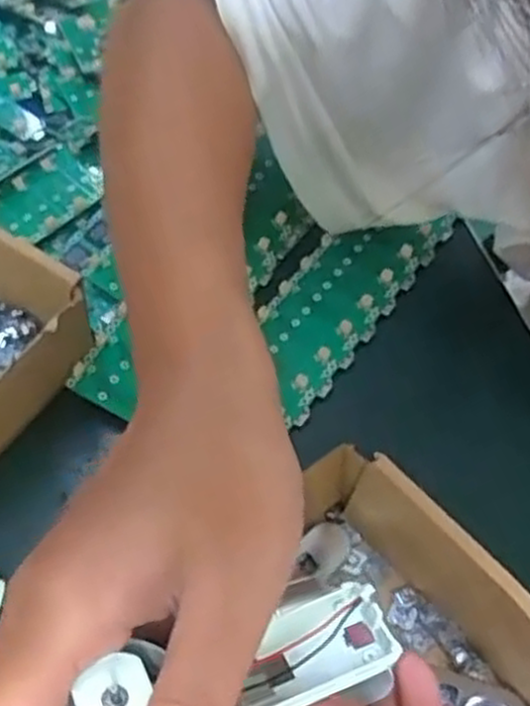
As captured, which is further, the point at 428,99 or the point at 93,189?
the point at 93,189

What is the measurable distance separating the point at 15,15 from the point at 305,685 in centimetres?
44.1

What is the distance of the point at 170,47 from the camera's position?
33.6 cm

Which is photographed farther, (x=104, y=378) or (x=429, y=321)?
(x=429, y=321)

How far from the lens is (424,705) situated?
0.707 ft

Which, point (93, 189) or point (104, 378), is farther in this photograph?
point (93, 189)

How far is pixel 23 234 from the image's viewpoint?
40.9cm

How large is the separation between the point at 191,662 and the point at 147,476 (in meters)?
0.056

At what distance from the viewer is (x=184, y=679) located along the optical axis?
161 millimetres

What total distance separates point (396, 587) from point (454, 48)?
20.2 centimetres

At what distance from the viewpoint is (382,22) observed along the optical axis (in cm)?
30.6

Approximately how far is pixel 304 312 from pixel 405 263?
5.7 cm

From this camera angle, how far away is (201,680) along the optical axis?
161 mm

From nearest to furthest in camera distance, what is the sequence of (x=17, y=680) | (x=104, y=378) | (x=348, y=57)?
(x=17, y=680), (x=348, y=57), (x=104, y=378)

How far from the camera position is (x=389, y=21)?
30.4 cm

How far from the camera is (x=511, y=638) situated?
0.908 ft

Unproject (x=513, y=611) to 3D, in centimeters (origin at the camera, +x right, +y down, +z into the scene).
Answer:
(8.4, 8.9, 26.9)

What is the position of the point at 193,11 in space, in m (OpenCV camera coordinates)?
(-0.033, -0.146, 0.358)

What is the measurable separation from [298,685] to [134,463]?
0.073 meters

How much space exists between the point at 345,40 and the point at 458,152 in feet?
0.207

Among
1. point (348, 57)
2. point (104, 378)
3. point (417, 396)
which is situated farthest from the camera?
point (417, 396)

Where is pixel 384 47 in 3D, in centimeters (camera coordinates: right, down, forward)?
(4.3, -11.2, 31.2)

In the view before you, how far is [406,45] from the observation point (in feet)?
1.012
